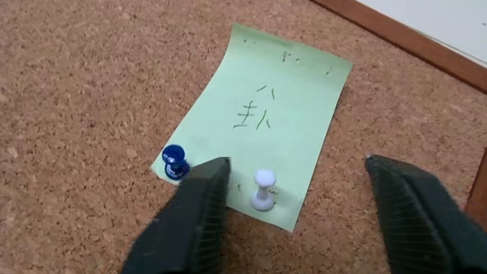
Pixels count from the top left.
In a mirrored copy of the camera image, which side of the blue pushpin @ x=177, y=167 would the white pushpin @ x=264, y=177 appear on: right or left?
left
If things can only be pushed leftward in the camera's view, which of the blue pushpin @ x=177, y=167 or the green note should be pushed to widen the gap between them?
the blue pushpin
